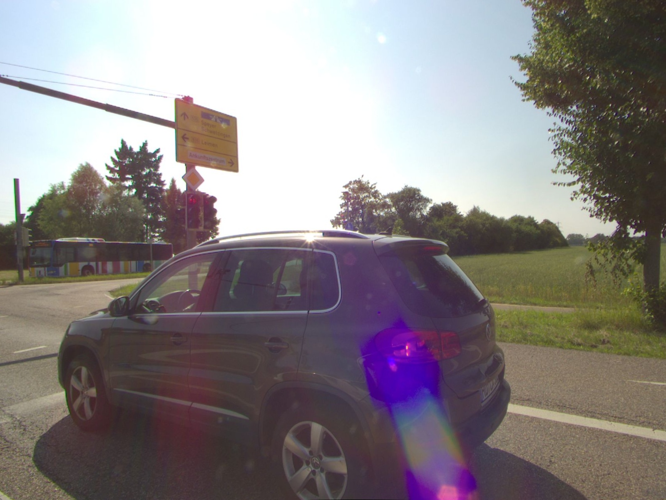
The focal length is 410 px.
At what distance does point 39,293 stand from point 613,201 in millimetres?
21453

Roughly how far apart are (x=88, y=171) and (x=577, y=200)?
49347 mm

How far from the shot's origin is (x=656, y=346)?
667 centimetres

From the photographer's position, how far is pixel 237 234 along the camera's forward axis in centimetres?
310

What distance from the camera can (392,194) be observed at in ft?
160

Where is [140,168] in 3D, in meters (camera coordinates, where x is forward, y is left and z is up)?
(63.45, 28.85, 11.79)

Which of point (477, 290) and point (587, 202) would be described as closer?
point (477, 290)

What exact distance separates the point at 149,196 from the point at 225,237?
65048mm

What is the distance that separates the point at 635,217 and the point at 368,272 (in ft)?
26.1

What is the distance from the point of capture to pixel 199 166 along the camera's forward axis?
16357 mm

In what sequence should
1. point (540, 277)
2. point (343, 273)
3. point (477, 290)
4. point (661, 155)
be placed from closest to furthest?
point (343, 273), point (477, 290), point (661, 155), point (540, 277)

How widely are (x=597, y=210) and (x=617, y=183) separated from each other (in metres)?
0.88

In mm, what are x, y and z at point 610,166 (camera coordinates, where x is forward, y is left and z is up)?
(7870, -5522, 1610)

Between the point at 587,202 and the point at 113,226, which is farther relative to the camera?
the point at 113,226

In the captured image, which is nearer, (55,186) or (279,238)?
(279,238)

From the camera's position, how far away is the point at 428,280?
96.1 inches

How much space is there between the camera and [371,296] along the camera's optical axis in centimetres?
231

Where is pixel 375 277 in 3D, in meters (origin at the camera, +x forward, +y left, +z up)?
(2.34, -0.24, -0.15)

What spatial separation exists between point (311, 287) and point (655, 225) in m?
8.29

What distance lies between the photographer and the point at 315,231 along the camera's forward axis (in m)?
2.76

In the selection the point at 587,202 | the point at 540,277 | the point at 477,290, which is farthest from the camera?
the point at 540,277

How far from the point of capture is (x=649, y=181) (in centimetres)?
704

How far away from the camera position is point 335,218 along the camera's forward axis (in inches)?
2774
